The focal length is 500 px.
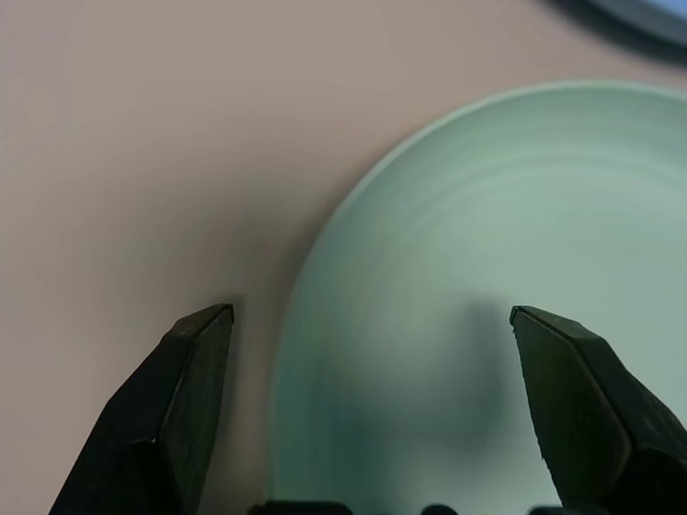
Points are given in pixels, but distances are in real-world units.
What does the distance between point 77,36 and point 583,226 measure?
0.175 m

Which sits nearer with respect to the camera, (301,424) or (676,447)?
(676,447)

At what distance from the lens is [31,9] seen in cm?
15.8

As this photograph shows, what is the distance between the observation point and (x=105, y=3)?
0.530 ft

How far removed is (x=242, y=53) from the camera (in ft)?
0.531

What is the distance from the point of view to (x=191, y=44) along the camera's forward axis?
16.1 cm

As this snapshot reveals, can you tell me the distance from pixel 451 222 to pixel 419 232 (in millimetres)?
11

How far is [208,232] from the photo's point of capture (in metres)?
0.146

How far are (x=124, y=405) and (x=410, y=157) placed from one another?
0.371 feet

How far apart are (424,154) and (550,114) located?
0.046 m

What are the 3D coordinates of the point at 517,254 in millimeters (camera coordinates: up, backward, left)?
(1, -155, -54)

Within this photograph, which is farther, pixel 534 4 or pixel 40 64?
pixel 534 4

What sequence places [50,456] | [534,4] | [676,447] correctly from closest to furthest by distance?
[676,447]
[50,456]
[534,4]

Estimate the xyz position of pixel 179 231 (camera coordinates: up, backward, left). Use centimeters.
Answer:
(0.8, -14.5, 4.8)

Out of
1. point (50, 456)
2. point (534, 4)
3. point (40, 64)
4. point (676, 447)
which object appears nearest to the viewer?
point (676, 447)

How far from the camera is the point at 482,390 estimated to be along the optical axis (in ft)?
0.468

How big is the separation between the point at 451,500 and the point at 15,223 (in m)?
0.148

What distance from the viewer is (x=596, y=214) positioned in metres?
0.161

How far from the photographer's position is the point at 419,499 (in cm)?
13.3

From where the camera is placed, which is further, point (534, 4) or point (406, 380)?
point (534, 4)

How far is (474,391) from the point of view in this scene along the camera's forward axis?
0.467ft

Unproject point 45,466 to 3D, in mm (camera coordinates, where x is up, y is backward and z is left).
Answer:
(-55, -125, 78)

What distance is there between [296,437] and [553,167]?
4.62 inches
